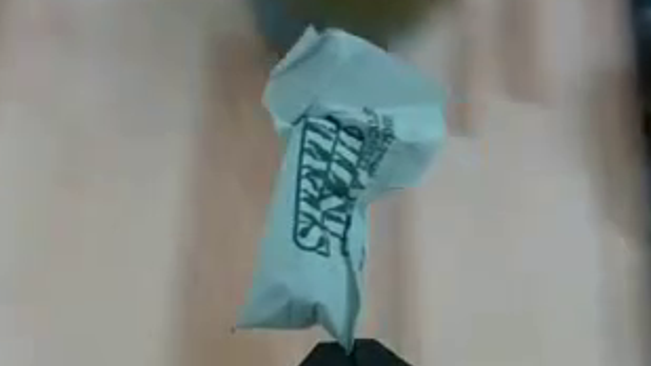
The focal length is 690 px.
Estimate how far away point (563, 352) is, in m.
0.311
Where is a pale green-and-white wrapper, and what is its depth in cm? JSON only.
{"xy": [354, 106], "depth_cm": 11.5}
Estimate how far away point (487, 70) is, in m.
0.344
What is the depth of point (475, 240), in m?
0.315
